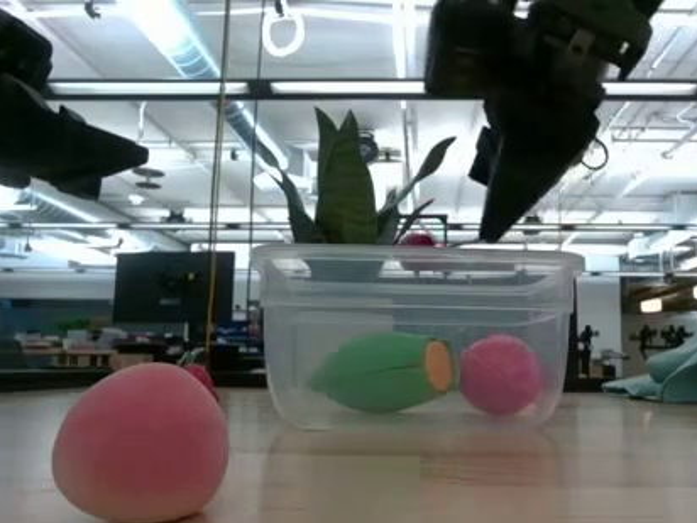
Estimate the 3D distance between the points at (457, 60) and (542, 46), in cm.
6.2
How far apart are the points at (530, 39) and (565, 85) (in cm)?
4.1
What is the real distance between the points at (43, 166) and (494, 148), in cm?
29.4
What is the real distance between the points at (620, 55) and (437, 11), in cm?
10.4
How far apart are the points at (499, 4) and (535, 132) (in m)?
0.071
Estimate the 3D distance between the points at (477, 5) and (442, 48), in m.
0.029
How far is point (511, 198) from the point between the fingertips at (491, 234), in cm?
2.3
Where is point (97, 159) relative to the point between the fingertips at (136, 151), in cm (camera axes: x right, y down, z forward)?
-1.9, 1.0, -1.4
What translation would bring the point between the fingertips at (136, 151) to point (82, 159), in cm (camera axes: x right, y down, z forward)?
-2.6, 1.1, -1.9
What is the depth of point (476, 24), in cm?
31.0
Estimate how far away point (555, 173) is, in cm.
31.0
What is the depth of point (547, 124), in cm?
30.8
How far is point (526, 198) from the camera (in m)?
0.312
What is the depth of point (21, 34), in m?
0.380
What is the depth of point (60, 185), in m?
0.405
